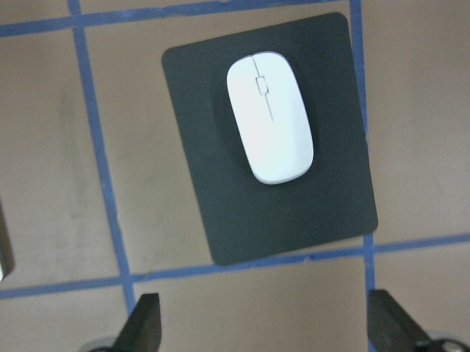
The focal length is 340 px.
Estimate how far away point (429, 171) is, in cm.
32.6
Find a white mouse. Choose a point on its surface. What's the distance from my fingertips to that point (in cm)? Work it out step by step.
Where the fingertips would meet: at (261, 298), depth ≈ 16.0 cm
White mouse: at (266, 102), depth ≈ 28.9 cm
Forward = object depth - fingertip depth = 28.9 - 16.0 = 12.9 cm
Right of the fingertips ≈ 1.4 cm
Down from the fingertips ≈ -12.0 cm
Distance = √(forward² + right² + down²) = √(12.9² + 1.4² + (-12.0)²) = 17.7 cm
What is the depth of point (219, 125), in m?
0.309
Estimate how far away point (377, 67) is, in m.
0.306
